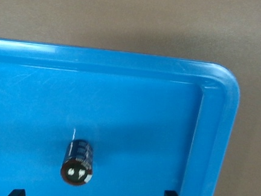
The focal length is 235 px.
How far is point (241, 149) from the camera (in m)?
0.280
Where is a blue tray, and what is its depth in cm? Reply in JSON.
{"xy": [143, 119], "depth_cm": 26.1}
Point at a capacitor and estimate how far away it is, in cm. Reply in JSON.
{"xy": [77, 163], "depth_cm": 21.9}
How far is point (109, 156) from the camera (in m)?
0.272
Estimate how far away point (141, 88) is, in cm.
25.0
